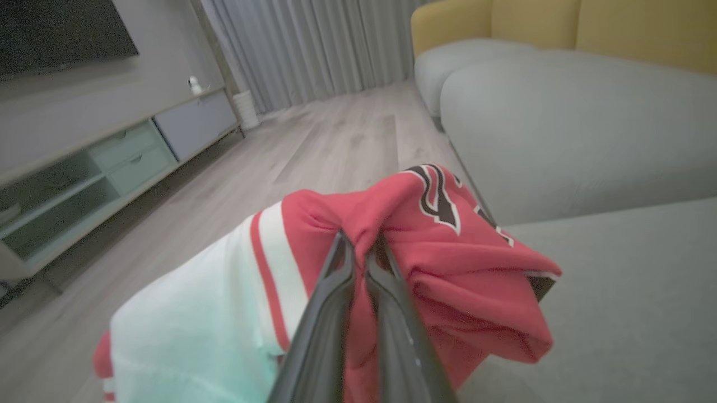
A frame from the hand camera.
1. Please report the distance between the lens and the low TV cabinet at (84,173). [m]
1.32 m.
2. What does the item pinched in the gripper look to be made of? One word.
Fabric
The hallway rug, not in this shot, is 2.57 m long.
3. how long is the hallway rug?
2.57 m
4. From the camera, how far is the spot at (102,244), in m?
1.41 m.
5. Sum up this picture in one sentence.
A gripper is holding a bunched-up red and white garment in a living room, beside a sofa and across from a low TV cabinet.
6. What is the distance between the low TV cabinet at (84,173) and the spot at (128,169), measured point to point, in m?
0.19 m.
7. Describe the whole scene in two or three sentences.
Two dark gripper fingers pinch a red and white garment with dark, white-edged lettering or graphics in the foreground. A sofa with pale grey seats and a yellow back runs along the right, and a low cabinet sits under a wall-mounted screen on the left. Behind them, a light wood-look floor leads to grey curtains.
